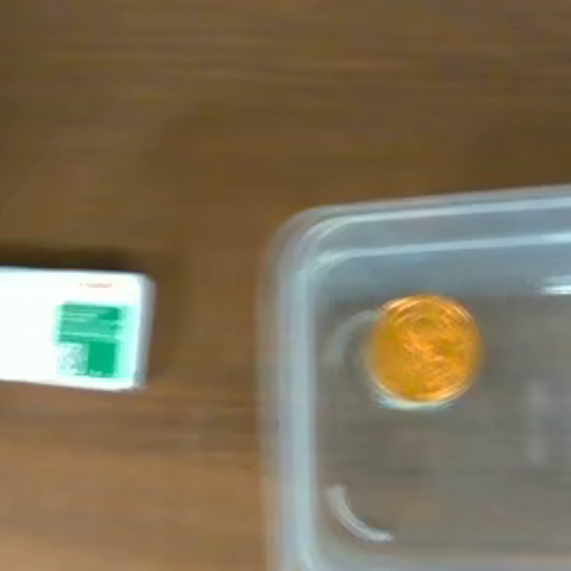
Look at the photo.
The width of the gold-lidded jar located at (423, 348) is 4.3 cm.
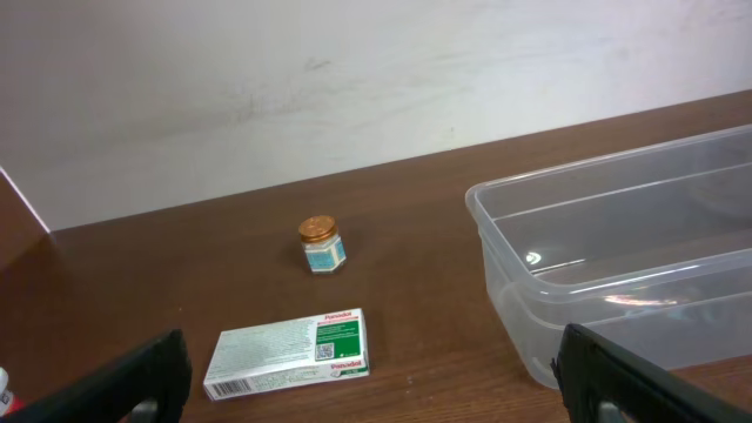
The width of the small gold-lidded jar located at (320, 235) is 3.9 cm.
